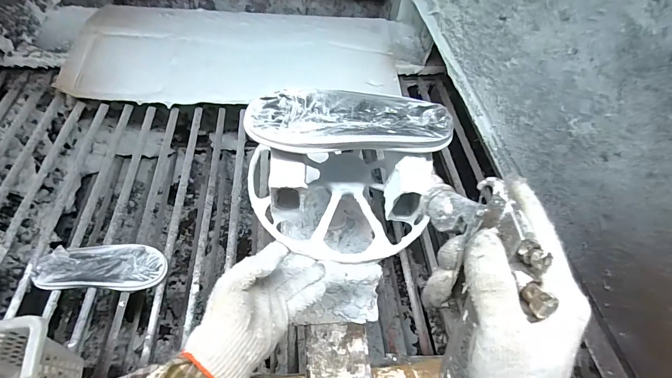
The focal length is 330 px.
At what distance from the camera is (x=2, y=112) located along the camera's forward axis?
93.1cm

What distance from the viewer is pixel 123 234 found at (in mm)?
1210

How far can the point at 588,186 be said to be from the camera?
0.529m

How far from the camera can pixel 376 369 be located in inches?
23.43

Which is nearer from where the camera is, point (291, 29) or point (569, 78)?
point (569, 78)

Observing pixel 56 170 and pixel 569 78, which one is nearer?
pixel 569 78

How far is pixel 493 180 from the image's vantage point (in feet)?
0.801

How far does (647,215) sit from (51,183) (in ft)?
4.698

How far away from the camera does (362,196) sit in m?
0.488

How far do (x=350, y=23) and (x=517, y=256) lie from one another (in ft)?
3.809

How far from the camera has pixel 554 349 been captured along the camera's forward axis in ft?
0.644

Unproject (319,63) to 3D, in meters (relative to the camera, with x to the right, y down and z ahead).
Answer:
(-0.055, -0.415, 1.102)

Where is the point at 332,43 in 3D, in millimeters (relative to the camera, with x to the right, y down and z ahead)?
(-12, -494, 1133)

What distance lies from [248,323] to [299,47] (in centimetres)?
99.3

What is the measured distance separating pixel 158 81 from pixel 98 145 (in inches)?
15.03

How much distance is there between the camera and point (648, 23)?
1.438ft

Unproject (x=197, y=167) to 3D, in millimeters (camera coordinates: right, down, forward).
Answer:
(-555, -85, 1340)

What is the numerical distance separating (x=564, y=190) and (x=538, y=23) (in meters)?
0.320

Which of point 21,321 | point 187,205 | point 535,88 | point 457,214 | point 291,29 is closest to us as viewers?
point 457,214

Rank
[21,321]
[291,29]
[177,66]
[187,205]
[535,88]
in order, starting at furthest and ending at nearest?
1. [187,205]
2. [291,29]
3. [177,66]
4. [535,88]
5. [21,321]

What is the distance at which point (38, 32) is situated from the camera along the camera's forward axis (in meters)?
1.047

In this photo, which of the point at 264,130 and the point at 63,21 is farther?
the point at 63,21

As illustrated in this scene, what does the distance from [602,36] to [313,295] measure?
57.2 cm
